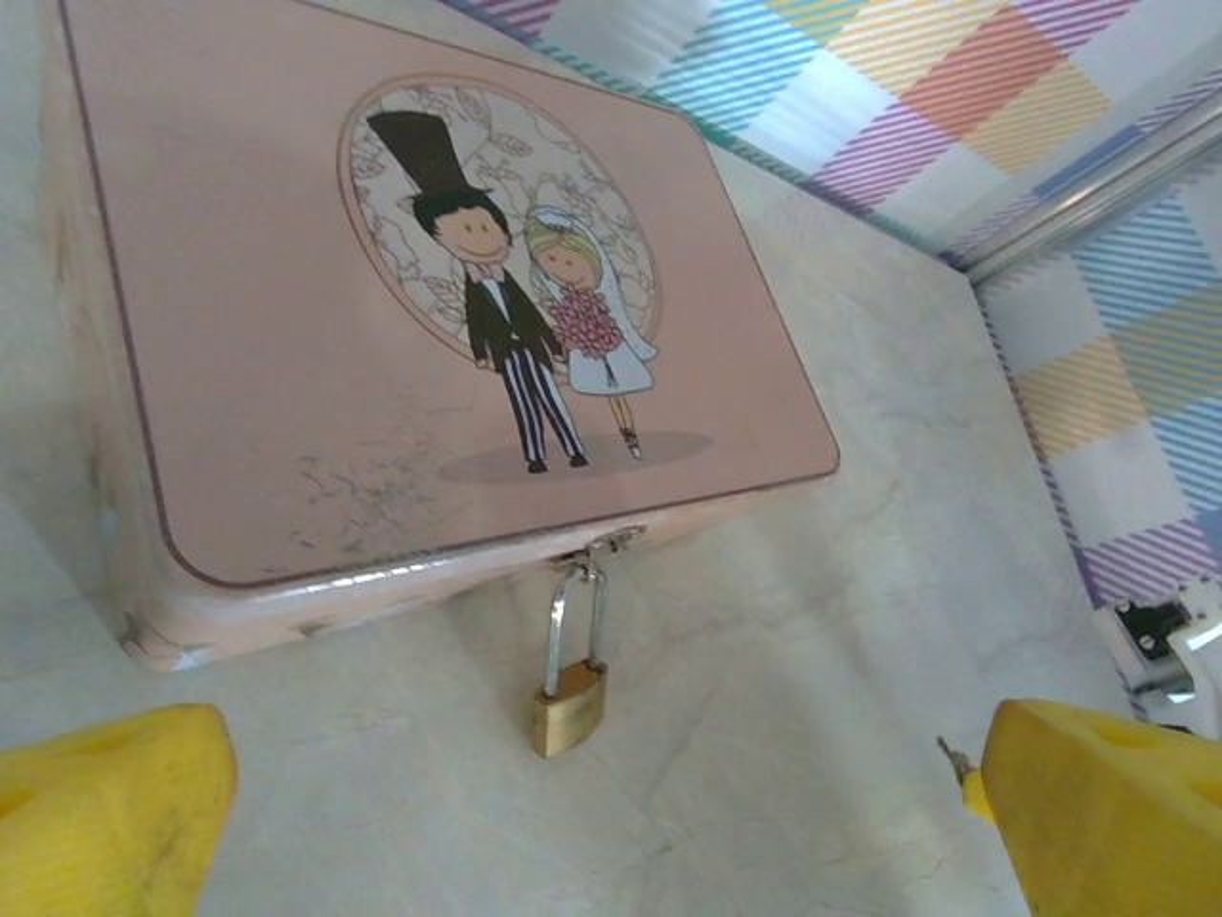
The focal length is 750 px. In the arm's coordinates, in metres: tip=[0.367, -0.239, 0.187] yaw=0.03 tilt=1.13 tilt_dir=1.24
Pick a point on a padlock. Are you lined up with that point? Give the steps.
Padlock: pixel (569, 707)
Where the gripper would land if lowered straight down: (243, 842)
Offset right in the picture ≈ 0.090 m
Offset up in the picture ≈ 0.044 m
Picture right, in the arm's axes = (cos(yaw), sin(yaw)) = (cos(0.03), sin(0.03)) = (1.000, 0.030)
Picture up, in the arm's axes = (-sin(yaw), cos(yaw)) = (-0.030, 1.000)
Move = offset right × picture right + offset up × picture up = 0.090 × (1.000, 0.030) + 0.044 × (-0.030, 1.000) = (0.089, 0.047) m
New position = tip + move = (0.367, -0.239) + (0.089, 0.047) = (0.456, -0.192) m
Length of the move = √(0.089² + 0.047²) = 0.101 m
Lined up (within 0.02 m)? 0.101 ≥ 0.02, so no
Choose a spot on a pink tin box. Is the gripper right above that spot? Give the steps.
Pink tin box: pixel (382, 287)
Where the gripper would land if lowered straight down: (243, 842)
Offset right in the picture ≈ -0.017 m (as if seen from straight overhead; perspective puts the point's pixel right of the landing spot)
Offset up in the picture ≈ 0.127 m
Picture right, in the arm's axes = (cos(yaw), sin(yaw)) = (cos(0.03), sin(0.03)) = (1.000, 0.030)
Picture up, in the arm's axes = (-sin(yaw), cos(yaw)) = (-0.030, 1.000)
Move = offset right × picture right + offset up × picture up = -0.017 × (1.000, 0.030) + 0.127 × (-0.030, 1.000) = (-0.021, 0.126) m
New position = tip + move = (0.367, -0.239) + (-0.021, 0.126) = (0.346, -0.113) m
Length of the move = √((-0.021)² + 0.126²) = 0.128 m
Lined up (within 0.02 m)? 0.128 ≥ 0.02, so no
